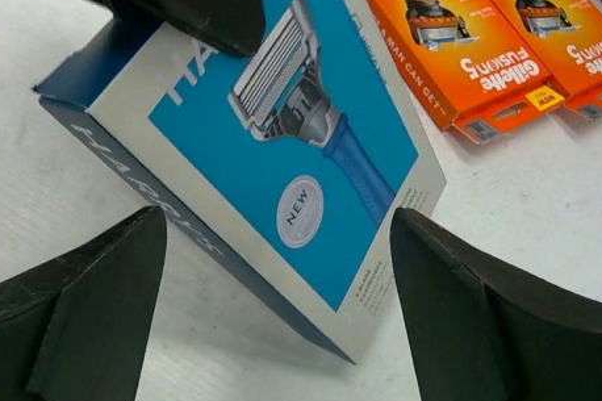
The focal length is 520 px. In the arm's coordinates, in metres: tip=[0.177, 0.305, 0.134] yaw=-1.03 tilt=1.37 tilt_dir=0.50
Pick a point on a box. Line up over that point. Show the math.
Box: pixel (592, 62)
Spot straight below the gripper: (244, 254)
Error right in the image: about 0.276 m
Error up in the image: about 0.192 m
Image right, in the arm's axes = (cos(yaw), sin(yaw)) = (cos(-1.03), sin(-1.03)) = (0.515, -0.857)
Image up, in the arm's axes = (-sin(yaw), cos(yaw)) = (0.857, 0.515)
Move = error right * image right + error up * image up = 0.276 * (0.515, -0.857) + 0.192 * (0.857, 0.515) = (0.307, -0.138) m
Goal = tip + move = (0.177, 0.305) + (0.307, -0.138) = (0.484, 0.167) m
Length of the move = sqrt(0.307^2 + (-0.138)^2) = 0.337 m
Lined up before the move (within 0.02 m)? 0.337 >= 0.02, so no
